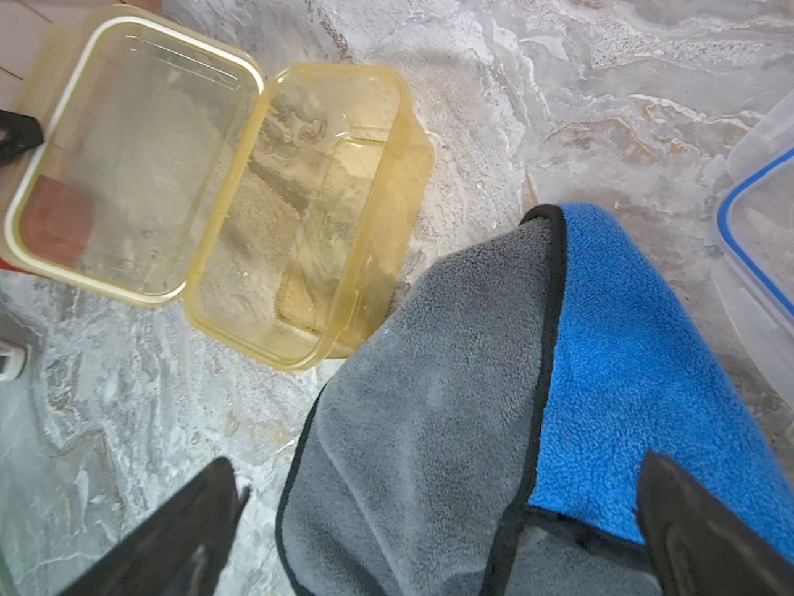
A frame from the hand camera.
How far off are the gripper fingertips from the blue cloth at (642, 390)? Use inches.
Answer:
4.2 inches
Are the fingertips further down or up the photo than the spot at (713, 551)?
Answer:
up
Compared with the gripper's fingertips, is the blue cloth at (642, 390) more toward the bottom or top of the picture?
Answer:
top
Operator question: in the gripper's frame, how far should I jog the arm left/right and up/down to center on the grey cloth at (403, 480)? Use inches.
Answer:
0.8 inches left / 4.0 inches down
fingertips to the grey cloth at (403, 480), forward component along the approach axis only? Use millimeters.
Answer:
73 millimeters
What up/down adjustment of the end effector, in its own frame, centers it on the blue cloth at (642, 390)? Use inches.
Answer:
1.4 inches down
